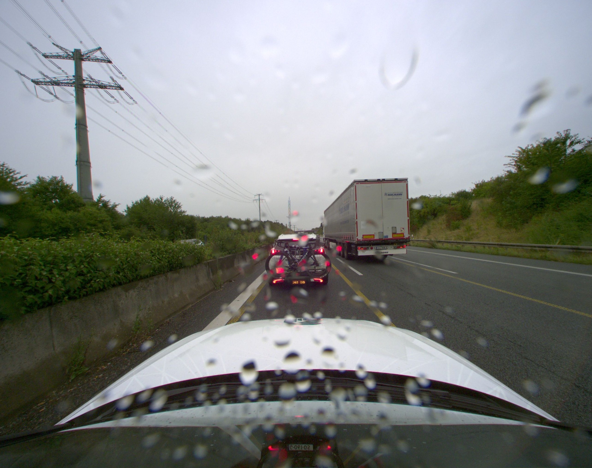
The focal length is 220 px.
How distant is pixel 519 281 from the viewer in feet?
21.8

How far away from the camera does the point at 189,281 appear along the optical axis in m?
5.29

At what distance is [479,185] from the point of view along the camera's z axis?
37.1 meters

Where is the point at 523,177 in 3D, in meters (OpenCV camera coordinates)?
(21.81, -5.33, 21.03)

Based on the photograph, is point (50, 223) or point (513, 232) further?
point (50, 223)

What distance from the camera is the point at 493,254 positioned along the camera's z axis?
1406cm

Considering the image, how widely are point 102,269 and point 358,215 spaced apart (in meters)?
9.16

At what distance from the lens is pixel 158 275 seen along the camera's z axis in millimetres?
4243

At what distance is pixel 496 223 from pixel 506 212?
1.39 meters

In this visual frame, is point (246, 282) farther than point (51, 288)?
Yes

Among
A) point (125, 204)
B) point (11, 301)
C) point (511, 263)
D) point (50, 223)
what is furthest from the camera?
point (125, 204)

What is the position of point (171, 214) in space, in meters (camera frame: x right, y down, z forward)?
(-22.29, -3.36, 40.30)

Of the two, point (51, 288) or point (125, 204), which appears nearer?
point (51, 288)

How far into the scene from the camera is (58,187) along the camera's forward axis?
30.4 metres

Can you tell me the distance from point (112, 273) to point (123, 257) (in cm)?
40

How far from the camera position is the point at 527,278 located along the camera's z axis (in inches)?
278

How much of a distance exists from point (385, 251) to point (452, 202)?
3331 centimetres

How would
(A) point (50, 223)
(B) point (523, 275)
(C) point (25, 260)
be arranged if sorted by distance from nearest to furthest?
(C) point (25, 260) < (B) point (523, 275) < (A) point (50, 223)

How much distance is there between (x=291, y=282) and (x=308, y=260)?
2.91 feet

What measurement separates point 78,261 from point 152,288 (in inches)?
51.0

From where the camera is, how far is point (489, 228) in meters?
21.5

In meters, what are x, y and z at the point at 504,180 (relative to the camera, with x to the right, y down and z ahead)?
(21.65, -5.42, 22.81)

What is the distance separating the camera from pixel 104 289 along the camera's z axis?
309cm
